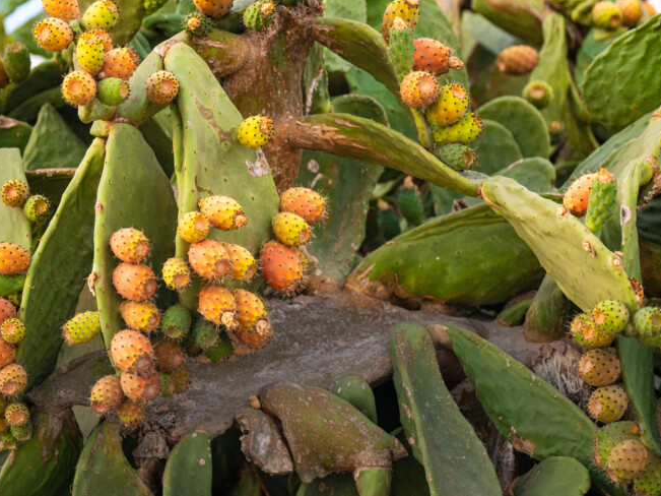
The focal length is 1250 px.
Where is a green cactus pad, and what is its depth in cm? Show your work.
Pixel: (61, 266)
Edge pixels: (31, 382), (96, 141)
Size in the image = √((96 − 31)² + (382 − 141)²) = 250 px
True size ≈ 27.0 cm
Depth = focal length × true size / size in the image = 1250 × 27.0 / 250 = 135.0 cm
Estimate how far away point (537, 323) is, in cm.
151.7
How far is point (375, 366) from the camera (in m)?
1.463
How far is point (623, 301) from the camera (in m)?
1.242
